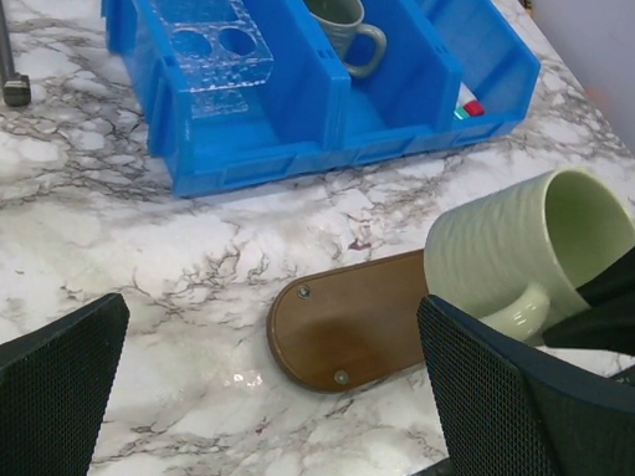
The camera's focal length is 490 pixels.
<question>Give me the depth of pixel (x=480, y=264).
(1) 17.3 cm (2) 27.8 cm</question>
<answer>(2) 27.8 cm</answer>
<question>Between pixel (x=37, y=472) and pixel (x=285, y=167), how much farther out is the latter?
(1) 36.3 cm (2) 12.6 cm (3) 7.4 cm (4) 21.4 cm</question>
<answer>(1) 36.3 cm</answer>
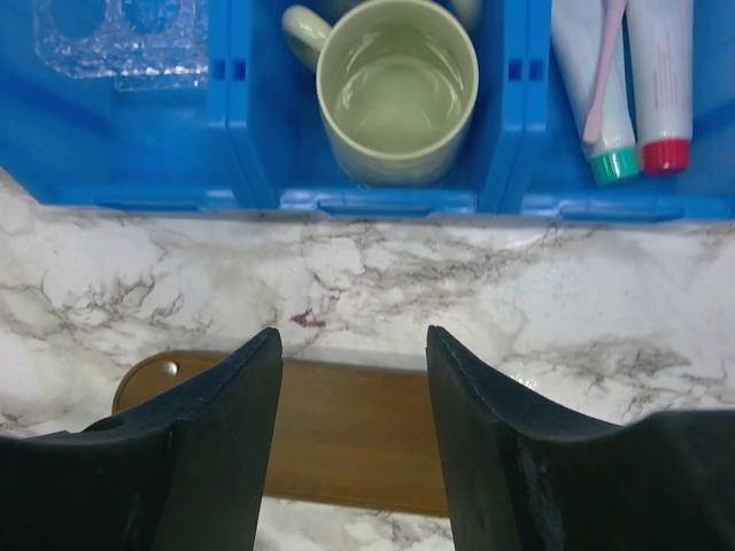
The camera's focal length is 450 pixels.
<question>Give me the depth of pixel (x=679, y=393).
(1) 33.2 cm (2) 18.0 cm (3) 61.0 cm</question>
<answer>(1) 33.2 cm</answer>
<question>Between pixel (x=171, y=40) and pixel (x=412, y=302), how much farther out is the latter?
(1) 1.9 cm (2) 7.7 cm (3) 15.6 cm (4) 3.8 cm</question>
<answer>(2) 7.7 cm</answer>
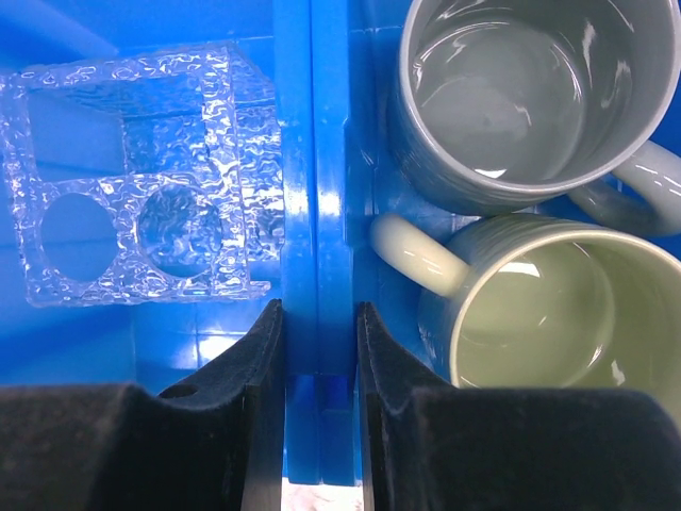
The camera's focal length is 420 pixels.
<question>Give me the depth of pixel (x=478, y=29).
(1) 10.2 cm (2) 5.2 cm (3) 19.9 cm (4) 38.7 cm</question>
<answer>(3) 19.9 cm</answer>
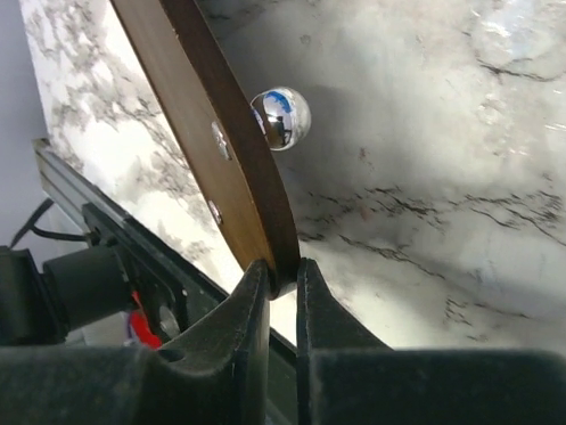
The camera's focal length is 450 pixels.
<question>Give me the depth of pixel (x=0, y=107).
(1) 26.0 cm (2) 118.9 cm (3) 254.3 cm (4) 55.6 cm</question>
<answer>(4) 55.6 cm</answer>
